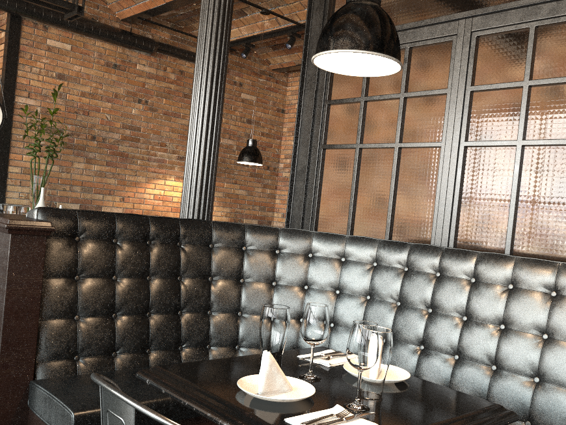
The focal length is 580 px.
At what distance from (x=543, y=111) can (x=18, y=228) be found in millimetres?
2461

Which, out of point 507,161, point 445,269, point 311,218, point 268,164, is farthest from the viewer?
point 268,164

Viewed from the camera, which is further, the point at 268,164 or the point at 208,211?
the point at 268,164

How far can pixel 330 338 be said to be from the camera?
296cm

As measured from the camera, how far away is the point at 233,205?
8.75 m

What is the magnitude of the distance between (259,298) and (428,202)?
3.65 feet

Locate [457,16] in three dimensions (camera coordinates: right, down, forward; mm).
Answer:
(969, -1090, 3222)

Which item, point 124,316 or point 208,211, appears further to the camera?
point 208,211

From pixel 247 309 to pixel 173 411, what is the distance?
82 cm

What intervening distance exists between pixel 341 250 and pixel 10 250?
1.58m

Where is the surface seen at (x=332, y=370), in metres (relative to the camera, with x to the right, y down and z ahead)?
(0.17, 0.55, 2.00)

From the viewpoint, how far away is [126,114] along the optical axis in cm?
749

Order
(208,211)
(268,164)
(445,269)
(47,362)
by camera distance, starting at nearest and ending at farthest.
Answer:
(47,362), (445,269), (208,211), (268,164)

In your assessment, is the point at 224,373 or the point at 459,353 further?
the point at 459,353

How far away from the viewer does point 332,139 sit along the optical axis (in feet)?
12.8

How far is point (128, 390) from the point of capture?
232 centimetres

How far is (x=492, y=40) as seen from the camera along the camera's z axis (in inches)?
122

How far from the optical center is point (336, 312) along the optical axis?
2978mm

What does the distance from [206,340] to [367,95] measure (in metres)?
1.84

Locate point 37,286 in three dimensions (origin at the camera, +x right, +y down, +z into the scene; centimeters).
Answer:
(-100, 30, 237)

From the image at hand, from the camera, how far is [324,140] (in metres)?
3.95

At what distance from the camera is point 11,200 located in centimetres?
662

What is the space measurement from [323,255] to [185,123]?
5.45 meters
